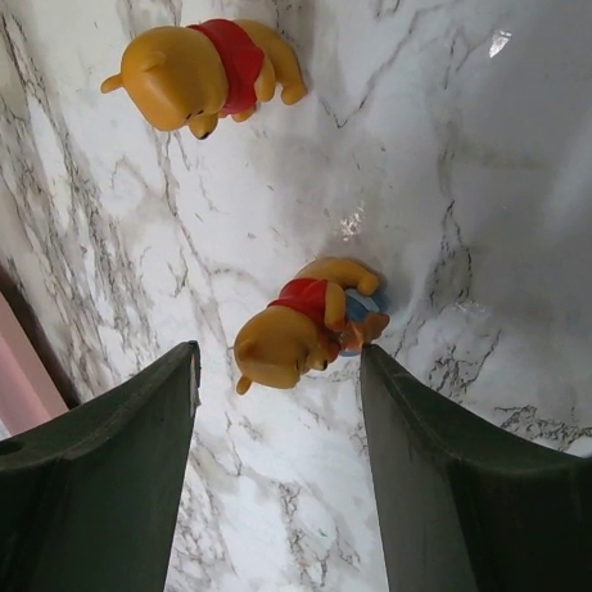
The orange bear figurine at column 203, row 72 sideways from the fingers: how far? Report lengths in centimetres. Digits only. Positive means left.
1.8
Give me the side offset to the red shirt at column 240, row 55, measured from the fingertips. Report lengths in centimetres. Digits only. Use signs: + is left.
0.9
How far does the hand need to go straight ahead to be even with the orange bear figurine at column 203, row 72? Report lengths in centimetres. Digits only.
3.9
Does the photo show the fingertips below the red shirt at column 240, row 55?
yes
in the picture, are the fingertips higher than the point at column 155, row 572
yes
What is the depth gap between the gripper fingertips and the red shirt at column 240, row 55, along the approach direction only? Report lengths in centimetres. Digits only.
4.9
